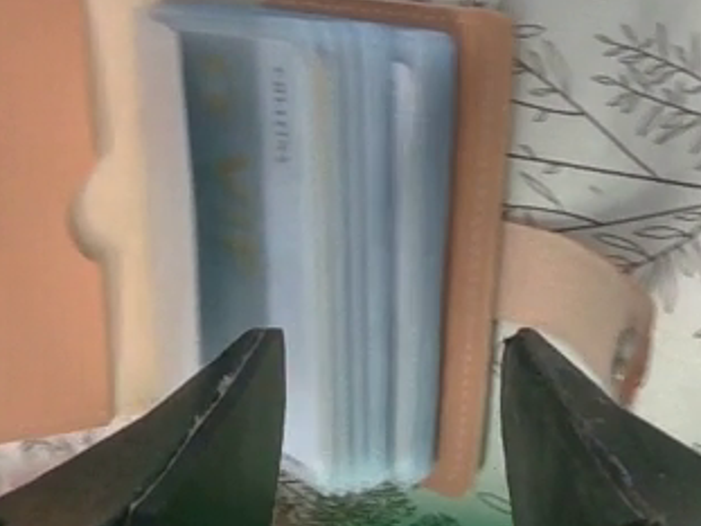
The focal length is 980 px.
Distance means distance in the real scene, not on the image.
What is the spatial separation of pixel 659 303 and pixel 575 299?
1.7 cm

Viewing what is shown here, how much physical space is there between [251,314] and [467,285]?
45 millimetres

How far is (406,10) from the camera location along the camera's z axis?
0.620ft

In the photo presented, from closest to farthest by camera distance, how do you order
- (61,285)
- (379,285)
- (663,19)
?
(663,19), (379,285), (61,285)

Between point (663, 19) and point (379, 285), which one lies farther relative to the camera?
point (379, 285)

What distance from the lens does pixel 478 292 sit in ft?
0.652

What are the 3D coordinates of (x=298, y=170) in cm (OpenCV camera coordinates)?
(-1.0, -1.8, 18.4)

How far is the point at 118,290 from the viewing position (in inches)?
8.70

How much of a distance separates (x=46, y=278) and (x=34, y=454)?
4.43 inches

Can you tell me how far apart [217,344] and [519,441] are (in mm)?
96

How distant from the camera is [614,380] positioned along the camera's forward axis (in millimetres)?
192

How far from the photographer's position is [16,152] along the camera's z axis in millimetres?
206

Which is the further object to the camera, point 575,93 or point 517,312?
point 517,312

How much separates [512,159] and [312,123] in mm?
41

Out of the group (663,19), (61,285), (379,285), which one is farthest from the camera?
(61,285)

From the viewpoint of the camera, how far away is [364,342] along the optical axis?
7.74 inches

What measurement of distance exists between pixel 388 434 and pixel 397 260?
0.128 feet

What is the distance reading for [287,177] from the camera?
186 mm

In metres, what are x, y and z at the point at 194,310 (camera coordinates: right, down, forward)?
(-0.033, 0.010, 0.209)

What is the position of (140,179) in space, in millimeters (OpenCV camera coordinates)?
(-44, -18, 207)

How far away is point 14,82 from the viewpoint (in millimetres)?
202

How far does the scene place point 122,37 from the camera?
20.0 cm
